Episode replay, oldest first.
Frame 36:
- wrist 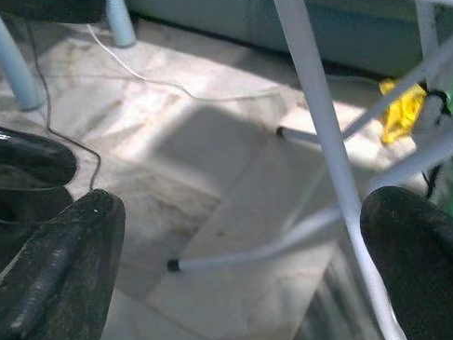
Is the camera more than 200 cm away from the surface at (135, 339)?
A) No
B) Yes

A) No

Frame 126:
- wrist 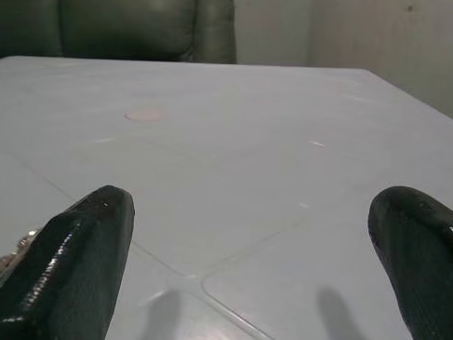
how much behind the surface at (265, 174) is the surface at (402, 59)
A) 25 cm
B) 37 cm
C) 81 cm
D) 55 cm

D) 55 cm

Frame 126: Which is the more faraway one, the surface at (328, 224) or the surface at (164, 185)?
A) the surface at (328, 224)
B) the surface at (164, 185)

B) the surface at (164, 185)

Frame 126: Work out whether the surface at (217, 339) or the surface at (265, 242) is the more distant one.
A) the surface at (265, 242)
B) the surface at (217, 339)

A) the surface at (265, 242)

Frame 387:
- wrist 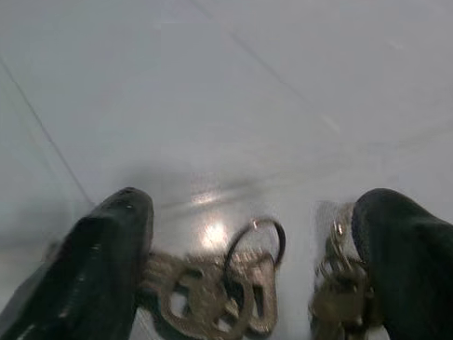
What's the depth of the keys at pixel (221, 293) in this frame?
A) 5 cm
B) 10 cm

B) 10 cm

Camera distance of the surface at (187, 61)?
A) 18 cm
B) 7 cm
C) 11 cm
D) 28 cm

A) 18 cm

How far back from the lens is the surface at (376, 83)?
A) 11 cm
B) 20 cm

B) 20 cm

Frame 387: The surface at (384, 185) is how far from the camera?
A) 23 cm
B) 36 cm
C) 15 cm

C) 15 cm

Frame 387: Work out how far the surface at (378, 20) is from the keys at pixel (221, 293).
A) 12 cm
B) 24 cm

B) 24 cm

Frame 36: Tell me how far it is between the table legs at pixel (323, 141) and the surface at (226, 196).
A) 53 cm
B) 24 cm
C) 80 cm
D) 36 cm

A) 53 cm

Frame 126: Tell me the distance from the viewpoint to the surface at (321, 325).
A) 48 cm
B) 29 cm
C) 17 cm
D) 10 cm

C) 17 cm

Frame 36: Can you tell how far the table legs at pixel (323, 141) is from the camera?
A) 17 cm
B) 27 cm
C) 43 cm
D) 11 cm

C) 43 cm

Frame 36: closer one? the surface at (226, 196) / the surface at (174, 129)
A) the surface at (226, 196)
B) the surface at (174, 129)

A) the surface at (226, 196)

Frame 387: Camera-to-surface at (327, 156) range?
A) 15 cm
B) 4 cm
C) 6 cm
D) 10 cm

A) 15 cm

